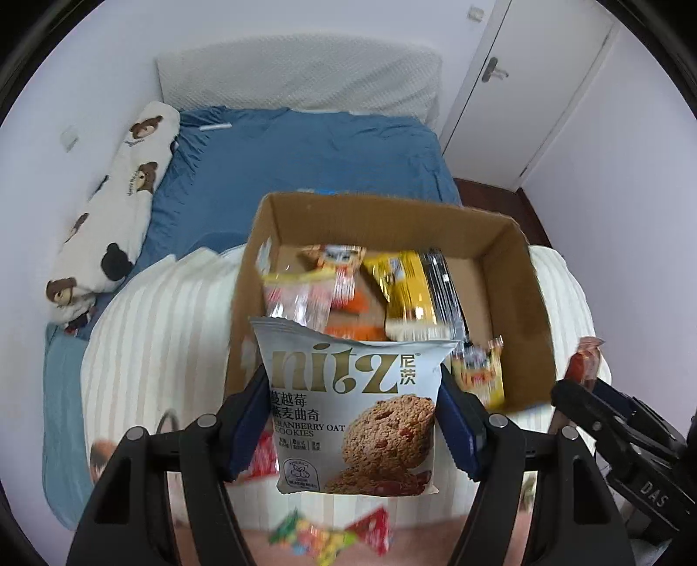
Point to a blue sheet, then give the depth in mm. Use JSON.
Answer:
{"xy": [304, 152], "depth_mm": 944}

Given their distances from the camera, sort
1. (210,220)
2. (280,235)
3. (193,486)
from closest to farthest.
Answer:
(193,486)
(280,235)
(210,220)

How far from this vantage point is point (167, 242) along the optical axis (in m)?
0.712

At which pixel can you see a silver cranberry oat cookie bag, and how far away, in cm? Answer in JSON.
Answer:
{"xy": [353, 405], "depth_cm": 9.2}

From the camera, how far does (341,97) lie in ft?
3.485

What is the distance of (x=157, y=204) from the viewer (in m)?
0.760

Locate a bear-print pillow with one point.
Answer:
(117, 200)

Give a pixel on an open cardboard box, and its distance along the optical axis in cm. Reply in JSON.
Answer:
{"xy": [518, 270], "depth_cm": 28.6}

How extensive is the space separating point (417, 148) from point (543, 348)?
3.487 ft

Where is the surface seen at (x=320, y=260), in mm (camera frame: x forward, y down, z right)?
(314, -44, -32)

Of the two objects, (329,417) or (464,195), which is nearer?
(329,417)

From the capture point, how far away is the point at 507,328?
301 millimetres

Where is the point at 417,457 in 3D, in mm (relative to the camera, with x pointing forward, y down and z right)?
(88, 62, 27)

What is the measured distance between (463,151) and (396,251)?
5.345 ft

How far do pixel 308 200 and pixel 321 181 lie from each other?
0.670m

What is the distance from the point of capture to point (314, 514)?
23.2 cm

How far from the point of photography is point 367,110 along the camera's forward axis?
1.143 m

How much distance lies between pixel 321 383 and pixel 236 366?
0.156 metres

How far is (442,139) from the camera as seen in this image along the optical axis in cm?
140.9

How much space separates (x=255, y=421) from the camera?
85 millimetres

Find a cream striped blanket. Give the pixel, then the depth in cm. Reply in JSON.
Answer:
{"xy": [165, 331], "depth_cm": 28.7}

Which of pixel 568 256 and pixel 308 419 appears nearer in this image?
pixel 308 419
